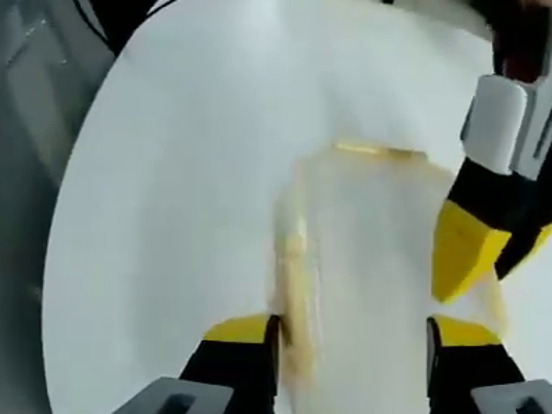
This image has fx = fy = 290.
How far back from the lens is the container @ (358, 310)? It's roughly 0.186 metres from the lens.
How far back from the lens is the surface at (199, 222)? It's roughly 0.205 metres from the lens.
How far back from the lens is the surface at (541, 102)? It's roughly 0.058 metres from the lens.
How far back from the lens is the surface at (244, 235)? It's roughly 0.205 metres from the lens.
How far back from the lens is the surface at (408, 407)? It's roughly 0.152 metres from the lens.
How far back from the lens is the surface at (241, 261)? It's roughly 0.195 metres from the lens.
